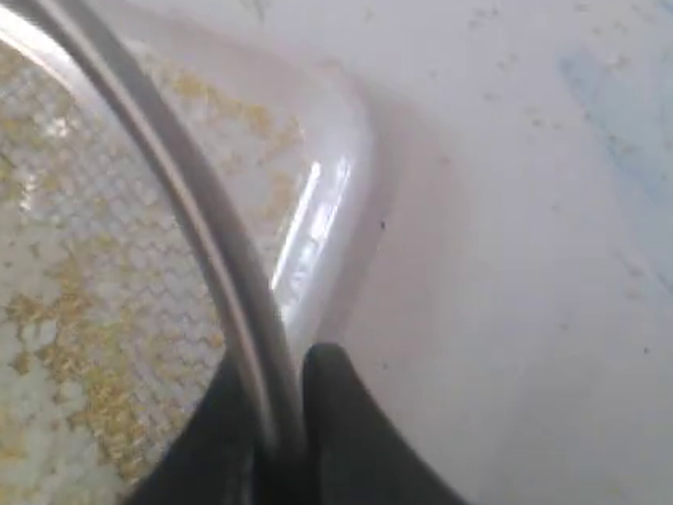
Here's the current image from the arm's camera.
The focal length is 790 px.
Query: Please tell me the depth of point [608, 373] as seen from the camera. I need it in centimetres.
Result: I'd estimate 20.5cm.
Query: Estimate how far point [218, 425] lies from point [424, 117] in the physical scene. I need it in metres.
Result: My estimate is 0.135m.
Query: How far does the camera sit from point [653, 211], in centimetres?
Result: Roughly 20.7cm from the viewpoint.
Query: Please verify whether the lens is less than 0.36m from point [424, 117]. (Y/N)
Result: Y
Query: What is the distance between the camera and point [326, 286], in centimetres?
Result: 20.7cm, roughly.
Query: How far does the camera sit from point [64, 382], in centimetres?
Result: Approximately 19.7cm.
